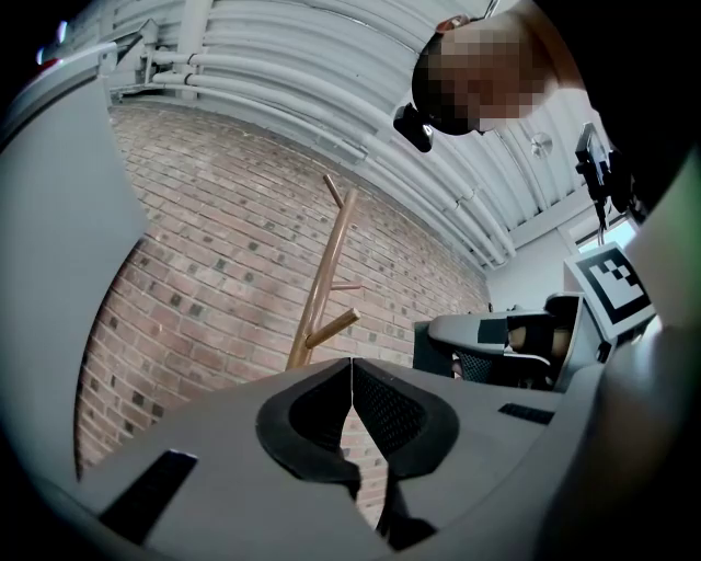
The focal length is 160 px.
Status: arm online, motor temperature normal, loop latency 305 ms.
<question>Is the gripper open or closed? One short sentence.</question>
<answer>The gripper is closed, with its fingertips touching.</answer>
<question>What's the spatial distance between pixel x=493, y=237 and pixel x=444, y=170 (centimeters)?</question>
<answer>I'd say 102 cm.</answer>
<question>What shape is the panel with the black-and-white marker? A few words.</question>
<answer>Roughly square</answer>
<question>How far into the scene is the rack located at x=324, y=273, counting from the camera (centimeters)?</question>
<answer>The rack located at x=324, y=273 sits about 28 cm away.</answer>
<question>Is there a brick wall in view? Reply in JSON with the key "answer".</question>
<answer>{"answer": "yes"}</answer>
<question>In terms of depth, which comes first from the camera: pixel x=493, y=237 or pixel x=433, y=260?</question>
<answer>pixel x=433, y=260</answer>
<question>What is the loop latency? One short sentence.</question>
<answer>The loop latency is 305 ms.</answer>
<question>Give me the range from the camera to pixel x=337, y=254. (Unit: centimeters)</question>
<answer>The depth is 31 cm.</answer>
